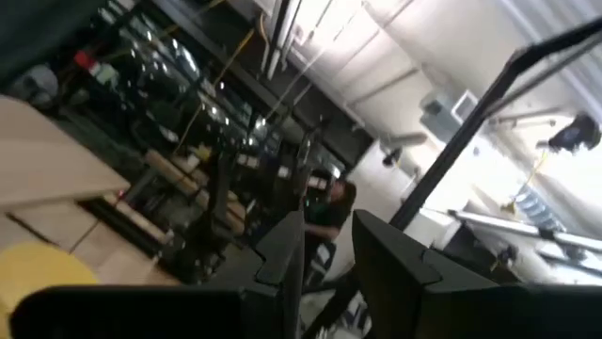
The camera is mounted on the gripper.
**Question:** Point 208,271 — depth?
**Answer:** about 2.4 ft

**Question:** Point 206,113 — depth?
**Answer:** about 14.6 ft

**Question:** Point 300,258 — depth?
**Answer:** about 0.3 ft

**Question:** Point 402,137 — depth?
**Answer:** about 13.0 ft

